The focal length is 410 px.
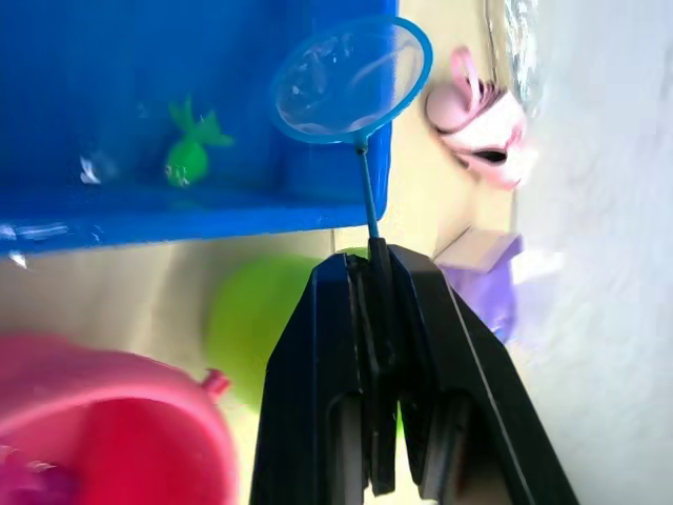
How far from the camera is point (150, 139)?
0.590 feet

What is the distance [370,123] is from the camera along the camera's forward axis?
6.78 inches

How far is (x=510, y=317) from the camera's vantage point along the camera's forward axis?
480mm

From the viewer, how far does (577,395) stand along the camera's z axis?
2.323 ft

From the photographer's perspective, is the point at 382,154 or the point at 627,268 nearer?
the point at 382,154

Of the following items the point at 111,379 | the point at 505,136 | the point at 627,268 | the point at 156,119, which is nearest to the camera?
the point at 111,379

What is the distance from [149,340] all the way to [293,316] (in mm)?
158

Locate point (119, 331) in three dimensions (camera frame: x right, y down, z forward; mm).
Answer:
(-99, 38, 187)

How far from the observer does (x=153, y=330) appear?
0.653 ft

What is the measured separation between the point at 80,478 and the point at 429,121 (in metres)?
0.359

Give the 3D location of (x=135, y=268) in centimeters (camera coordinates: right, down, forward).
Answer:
(-9.3, 0.9, 18.9)

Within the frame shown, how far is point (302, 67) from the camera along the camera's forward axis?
19.4cm

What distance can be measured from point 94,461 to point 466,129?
373 millimetres

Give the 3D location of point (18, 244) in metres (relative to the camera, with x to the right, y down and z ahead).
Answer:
(-0.073, -0.001, 0.094)

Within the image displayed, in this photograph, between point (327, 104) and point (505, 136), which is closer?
point (327, 104)

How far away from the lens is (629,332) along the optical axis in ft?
2.048

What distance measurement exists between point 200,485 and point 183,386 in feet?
0.142

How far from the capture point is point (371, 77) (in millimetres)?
184

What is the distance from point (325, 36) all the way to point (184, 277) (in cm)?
13.6

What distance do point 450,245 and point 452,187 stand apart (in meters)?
0.061

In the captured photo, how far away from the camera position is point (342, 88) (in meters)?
0.185

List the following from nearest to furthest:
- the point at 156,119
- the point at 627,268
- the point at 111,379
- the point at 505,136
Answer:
the point at 111,379, the point at 156,119, the point at 505,136, the point at 627,268

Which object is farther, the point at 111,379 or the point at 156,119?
the point at 156,119
